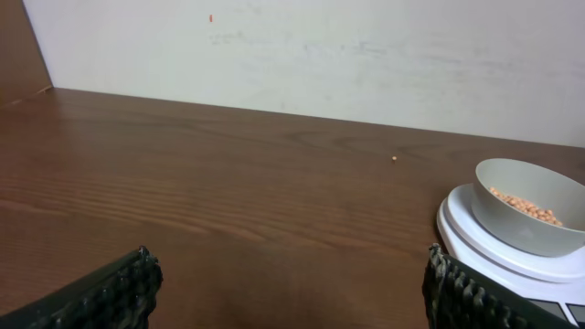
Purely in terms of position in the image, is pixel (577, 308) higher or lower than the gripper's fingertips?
Lower.
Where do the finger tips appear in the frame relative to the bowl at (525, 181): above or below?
Below.
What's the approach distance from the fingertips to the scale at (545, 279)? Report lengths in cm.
~12.8 cm.
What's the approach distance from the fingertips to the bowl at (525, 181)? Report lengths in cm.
~23.0 cm.
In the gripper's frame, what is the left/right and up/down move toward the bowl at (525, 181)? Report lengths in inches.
Right: 10.6 in, then down: 3.8 in.
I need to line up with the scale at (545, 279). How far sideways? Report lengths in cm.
Right: 23.2 cm.
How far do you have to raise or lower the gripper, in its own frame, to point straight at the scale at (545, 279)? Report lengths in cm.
Down: 14.2 cm.
